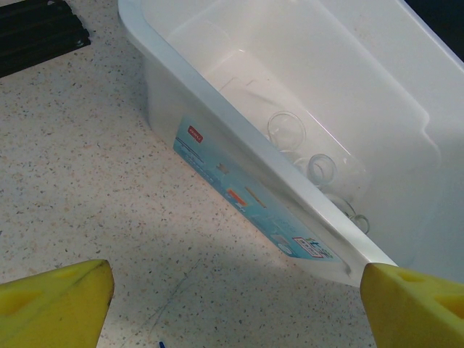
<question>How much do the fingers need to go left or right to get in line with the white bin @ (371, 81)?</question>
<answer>It's 0.156m right.</answer>
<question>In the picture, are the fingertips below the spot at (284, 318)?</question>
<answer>No.</answer>
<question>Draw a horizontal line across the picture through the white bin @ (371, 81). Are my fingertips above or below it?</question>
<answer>The fingertips appear below the white bin @ (371, 81) in the picture.</answer>
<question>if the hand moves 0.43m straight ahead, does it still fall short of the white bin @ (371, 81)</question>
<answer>no</answer>
